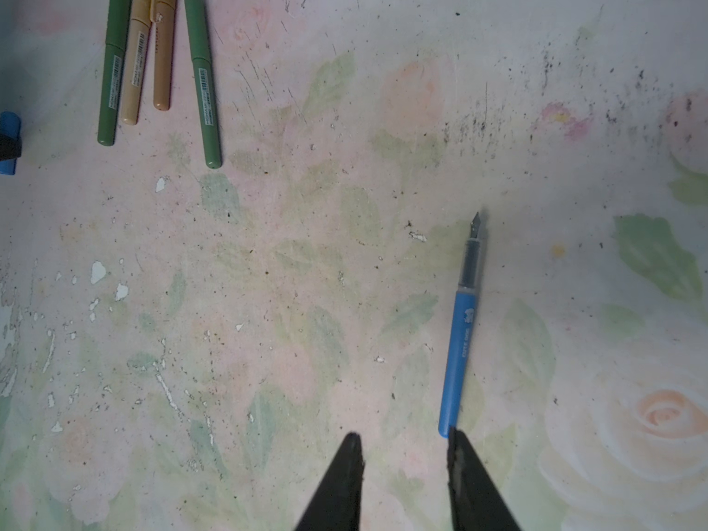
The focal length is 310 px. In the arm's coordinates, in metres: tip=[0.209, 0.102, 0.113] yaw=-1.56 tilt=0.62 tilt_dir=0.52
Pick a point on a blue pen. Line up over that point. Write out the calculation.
Blue pen: at (460, 344)
Where the gripper would land: (450, 370)
Offset right in the image ≈ 0.007 m
Offset up in the image ≈ 0.014 m
Image right, in the arm's axes = (cos(yaw), sin(yaw)) = (cos(-1.56), sin(-1.56)) = (0.011, -1.000)
Image up, in the arm's axes = (-sin(yaw), cos(yaw)) = (1.000, 0.011)
Move = offset right × image right + offset up × image up = 0.007 × (0.011, -1.000) + 0.014 × (1.000, 0.011) = (0.014, -0.007) m
Target = tip + move = (0.209, 0.102) + (0.014, -0.007) = (0.223, 0.095) m
Length of the move = √(0.014² + (-0.007)²) = 0.016 m
Lined up to begin with (within 0.02 m)? 0.016 < 0.02, so yes
